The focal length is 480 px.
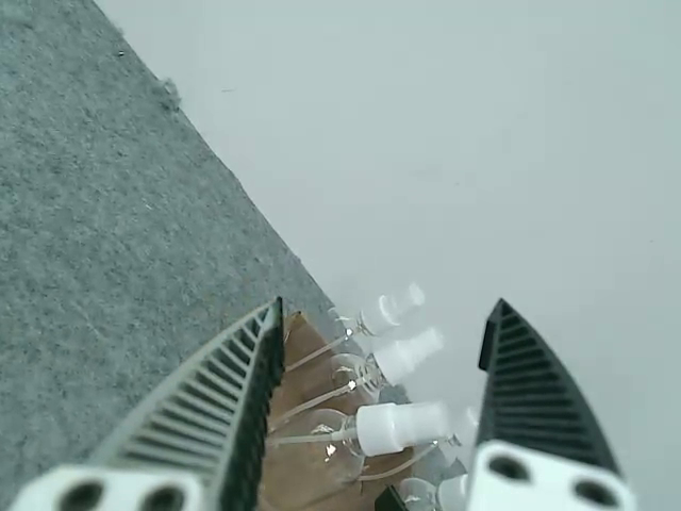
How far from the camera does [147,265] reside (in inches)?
12.64

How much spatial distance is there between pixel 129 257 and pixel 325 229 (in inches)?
8.89

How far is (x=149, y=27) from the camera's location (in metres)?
0.450

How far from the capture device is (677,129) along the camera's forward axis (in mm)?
412

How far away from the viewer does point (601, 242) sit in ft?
1.505

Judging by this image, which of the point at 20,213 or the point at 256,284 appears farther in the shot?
the point at 256,284

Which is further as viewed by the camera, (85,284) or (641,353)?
(641,353)

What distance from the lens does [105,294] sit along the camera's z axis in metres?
0.280

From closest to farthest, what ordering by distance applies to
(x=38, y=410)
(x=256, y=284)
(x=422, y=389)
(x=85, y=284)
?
(x=38, y=410), (x=85, y=284), (x=256, y=284), (x=422, y=389)

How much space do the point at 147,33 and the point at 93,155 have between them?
183mm

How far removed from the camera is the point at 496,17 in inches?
15.78

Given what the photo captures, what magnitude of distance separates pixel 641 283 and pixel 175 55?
497mm

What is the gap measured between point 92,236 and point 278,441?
0.169 meters

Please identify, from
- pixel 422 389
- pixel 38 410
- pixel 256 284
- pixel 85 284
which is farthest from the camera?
pixel 422 389

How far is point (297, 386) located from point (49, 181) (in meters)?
0.224

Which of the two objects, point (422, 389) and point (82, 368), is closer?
point (82, 368)

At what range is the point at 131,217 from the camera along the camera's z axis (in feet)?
1.092

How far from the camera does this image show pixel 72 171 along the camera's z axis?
1.020 feet

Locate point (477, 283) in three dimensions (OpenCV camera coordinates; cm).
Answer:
(14.2, 2.7, 49.5)

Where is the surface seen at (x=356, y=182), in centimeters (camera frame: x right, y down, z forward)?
(1.7, -7.4, 47.5)

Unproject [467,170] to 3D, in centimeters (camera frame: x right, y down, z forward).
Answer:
(12.0, -8.2, 45.3)

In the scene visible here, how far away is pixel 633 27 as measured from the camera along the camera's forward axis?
15.27 inches

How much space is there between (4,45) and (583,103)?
0.446 meters
